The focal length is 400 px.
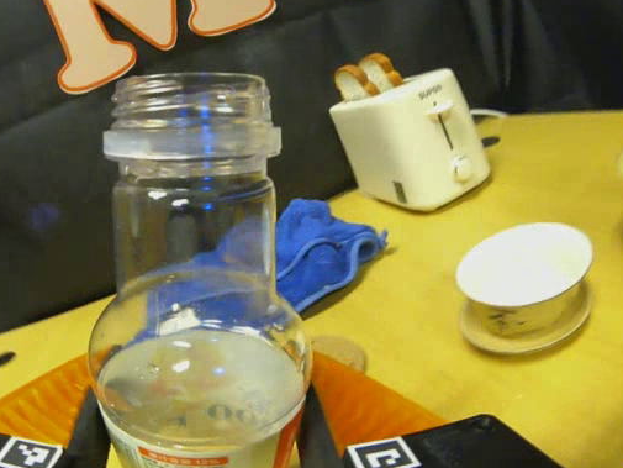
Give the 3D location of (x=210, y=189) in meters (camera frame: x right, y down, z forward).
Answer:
(-0.021, -0.010, 0.078)

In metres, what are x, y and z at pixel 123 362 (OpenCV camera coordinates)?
(-0.044, 0.038, 0.086)

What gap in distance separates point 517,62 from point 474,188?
0.413m

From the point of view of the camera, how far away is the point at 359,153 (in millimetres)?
534

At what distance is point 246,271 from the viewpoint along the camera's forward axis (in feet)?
0.299

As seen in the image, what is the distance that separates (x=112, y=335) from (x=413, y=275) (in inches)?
11.90

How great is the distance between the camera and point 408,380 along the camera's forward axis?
23.7cm

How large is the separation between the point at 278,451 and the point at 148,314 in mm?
60

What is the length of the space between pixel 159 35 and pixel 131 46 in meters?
0.043

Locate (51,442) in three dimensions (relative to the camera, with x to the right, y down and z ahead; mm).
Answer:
(-58, 64, 70)

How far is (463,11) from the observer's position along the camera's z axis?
58.8 centimetres

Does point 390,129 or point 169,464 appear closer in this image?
point 169,464

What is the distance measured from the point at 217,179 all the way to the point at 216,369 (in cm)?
5.0

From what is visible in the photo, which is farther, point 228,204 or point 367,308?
point 367,308

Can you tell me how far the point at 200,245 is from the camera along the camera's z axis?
8.3cm

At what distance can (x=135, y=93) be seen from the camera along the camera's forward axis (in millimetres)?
70

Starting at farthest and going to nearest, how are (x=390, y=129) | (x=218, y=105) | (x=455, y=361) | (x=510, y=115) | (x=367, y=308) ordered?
(x=510, y=115) → (x=390, y=129) → (x=367, y=308) → (x=455, y=361) → (x=218, y=105)

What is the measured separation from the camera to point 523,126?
59.8 cm

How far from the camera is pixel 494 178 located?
471 mm

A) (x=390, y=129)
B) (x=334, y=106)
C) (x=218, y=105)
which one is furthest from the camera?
(x=334, y=106)

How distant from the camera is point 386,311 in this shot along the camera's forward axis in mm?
319

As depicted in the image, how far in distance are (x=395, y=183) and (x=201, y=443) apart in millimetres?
434
